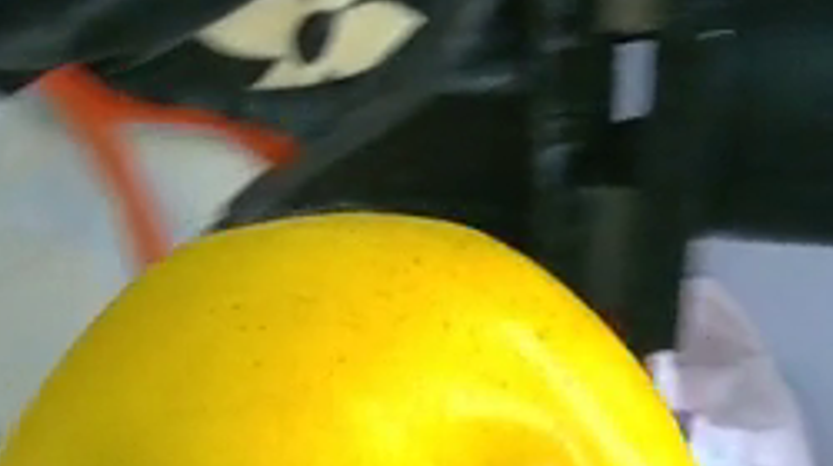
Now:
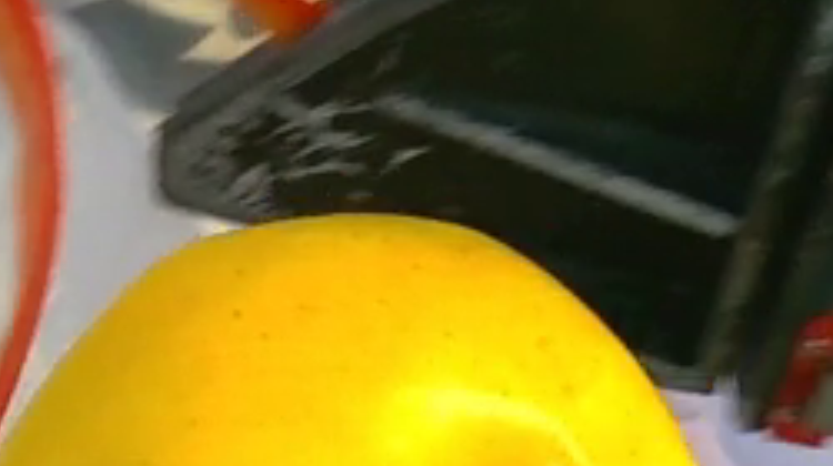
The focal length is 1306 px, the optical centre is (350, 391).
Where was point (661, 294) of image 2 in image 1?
hidden
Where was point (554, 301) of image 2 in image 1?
moved
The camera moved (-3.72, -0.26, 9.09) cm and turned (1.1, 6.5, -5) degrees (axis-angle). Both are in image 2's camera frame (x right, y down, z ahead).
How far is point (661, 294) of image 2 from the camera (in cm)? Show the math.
Match in image 1: hidden, so can't triangulate
Depth ≈ 16.4 cm
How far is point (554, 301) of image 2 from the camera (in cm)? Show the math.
Match in image 1: it moved, so can't triangulate
Depth ≈ 11.4 cm
